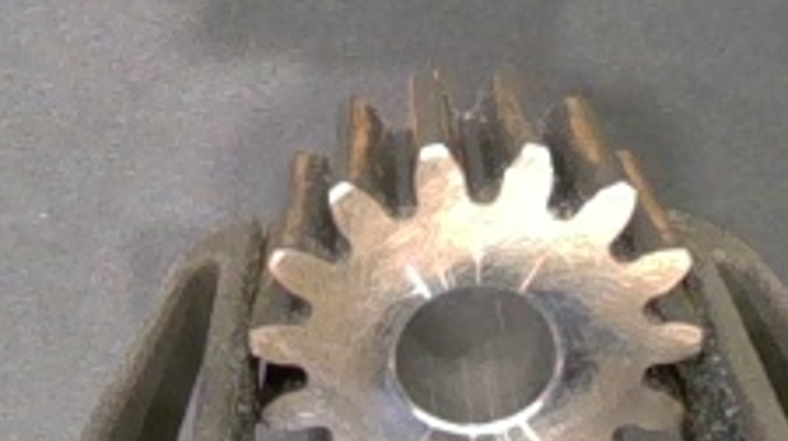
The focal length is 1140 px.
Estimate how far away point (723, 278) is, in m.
0.10
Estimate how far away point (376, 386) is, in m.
0.11
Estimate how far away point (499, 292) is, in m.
0.10
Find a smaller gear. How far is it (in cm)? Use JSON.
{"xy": [474, 341], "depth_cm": 10.6}
